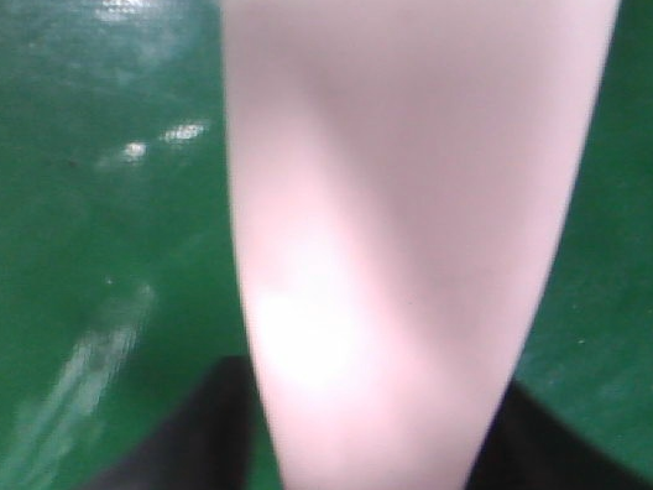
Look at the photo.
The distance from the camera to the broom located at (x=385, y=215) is 3 in.
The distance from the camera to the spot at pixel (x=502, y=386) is 4 in.
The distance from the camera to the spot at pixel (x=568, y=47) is 4 in.
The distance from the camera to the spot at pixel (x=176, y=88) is 5 in.
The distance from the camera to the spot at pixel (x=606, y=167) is 5 in.
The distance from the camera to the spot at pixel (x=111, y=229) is 6 in.
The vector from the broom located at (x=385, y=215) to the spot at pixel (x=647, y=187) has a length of 3 in.
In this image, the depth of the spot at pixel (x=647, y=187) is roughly 5 in.
